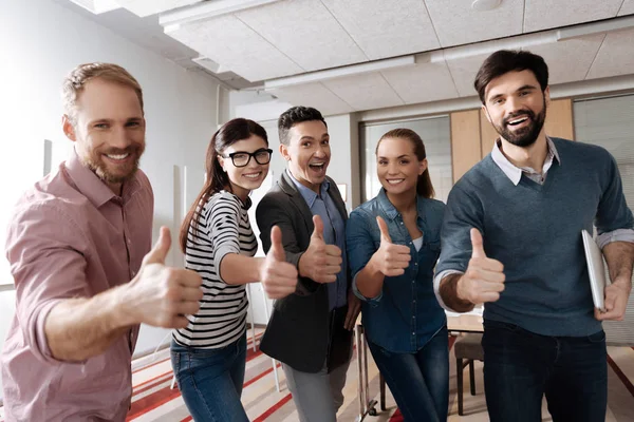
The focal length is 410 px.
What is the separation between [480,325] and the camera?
279cm

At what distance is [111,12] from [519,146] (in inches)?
170

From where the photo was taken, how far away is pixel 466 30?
11.2 feet

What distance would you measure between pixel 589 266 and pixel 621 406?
2636 mm

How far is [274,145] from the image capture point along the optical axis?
5984 millimetres

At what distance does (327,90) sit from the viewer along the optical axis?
186 inches

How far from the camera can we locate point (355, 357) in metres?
4.38

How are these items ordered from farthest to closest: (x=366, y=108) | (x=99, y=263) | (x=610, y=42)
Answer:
(x=366, y=108)
(x=610, y=42)
(x=99, y=263)

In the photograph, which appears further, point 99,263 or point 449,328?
point 449,328

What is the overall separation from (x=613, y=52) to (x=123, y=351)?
4559 mm

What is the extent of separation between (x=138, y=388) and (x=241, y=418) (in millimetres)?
2819

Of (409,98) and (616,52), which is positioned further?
(409,98)

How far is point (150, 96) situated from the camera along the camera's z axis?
5051 millimetres

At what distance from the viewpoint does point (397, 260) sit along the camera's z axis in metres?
1.32

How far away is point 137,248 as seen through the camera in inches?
50.0

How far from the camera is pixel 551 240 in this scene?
1.30m

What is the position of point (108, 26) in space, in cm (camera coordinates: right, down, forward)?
(-228, -201, 451)

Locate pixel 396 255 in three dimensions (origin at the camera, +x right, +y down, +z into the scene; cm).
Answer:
(25, 14, 132)

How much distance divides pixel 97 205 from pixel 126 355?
417 millimetres

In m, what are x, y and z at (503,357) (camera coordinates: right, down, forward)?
(0.60, 0.47, 1.32)

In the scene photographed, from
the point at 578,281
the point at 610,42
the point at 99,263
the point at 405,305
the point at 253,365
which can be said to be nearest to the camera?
the point at 99,263

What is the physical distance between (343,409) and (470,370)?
3.47 ft

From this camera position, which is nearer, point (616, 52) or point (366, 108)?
point (616, 52)
